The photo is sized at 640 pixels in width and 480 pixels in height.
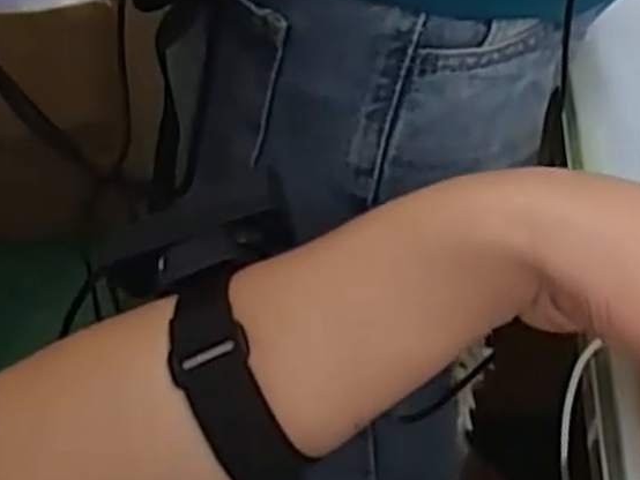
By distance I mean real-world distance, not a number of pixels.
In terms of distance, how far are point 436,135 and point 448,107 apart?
0.048 ft

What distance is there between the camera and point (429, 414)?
1.871 feet

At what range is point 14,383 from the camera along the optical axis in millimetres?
352

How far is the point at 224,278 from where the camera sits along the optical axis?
34.5 centimetres

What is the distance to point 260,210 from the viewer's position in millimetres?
358

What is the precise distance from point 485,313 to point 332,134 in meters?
0.134

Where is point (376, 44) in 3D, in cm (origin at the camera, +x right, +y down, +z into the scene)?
(2.4, -8.5, 38.9)

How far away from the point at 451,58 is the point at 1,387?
217mm

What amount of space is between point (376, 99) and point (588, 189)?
0.132m

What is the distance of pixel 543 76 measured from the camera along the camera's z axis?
1.422 ft

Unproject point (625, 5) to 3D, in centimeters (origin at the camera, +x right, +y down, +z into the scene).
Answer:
(19.9, -15.2, 56.4)

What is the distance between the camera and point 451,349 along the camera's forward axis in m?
0.326

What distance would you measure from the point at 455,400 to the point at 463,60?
0.796 ft

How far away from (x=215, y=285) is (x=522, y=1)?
0.594 ft

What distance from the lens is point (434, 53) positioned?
392 millimetres

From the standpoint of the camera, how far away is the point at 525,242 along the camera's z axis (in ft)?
0.950

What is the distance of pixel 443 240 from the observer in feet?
0.998

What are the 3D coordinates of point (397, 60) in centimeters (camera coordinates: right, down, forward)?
(3.4, -7.8, 39.2)
